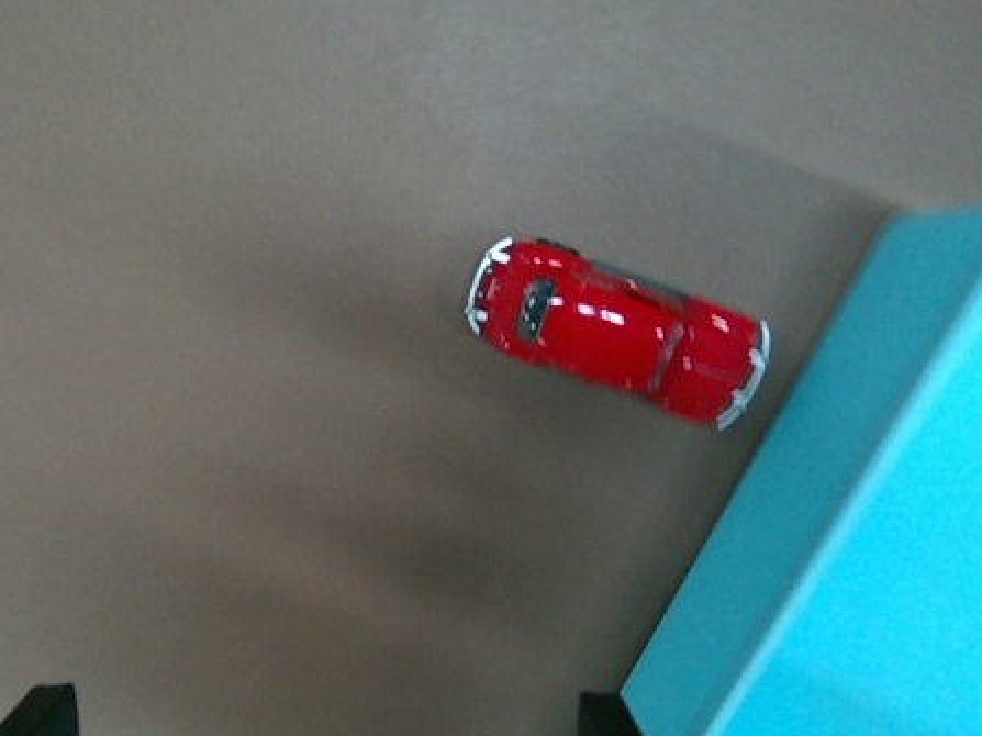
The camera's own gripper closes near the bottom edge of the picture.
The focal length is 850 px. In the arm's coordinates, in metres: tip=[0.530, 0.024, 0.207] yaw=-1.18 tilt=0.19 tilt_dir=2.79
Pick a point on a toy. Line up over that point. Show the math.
Toy: pixel (550, 306)
Spot straight below the gripper: (422, 422)
Error right in the image: about 0.049 m
Error up in the image: about 0.056 m
Image right, in the arm's axes = (cos(yaw), sin(yaw)) = (cos(-1.18), sin(-1.18)) = (0.381, -0.925)
Image up, in the arm's axes = (-sin(yaw), cos(yaw)) = (0.925, 0.381)
Move = error right * image right + error up * image up = 0.049 * (0.381, -0.925) + 0.056 * (0.925, 0.381) = (0.070, -0.024) m
New position = tip + move = (0.530, 0.024) + (0.070, -0.024) = (0.600, 0.000) m
Distance to move = sqrt(0.070^2 + (-0.024)^2) = 0.074 m
Lined up to begin with (within 0.02 m)? 0.074 >= 0.02, so no
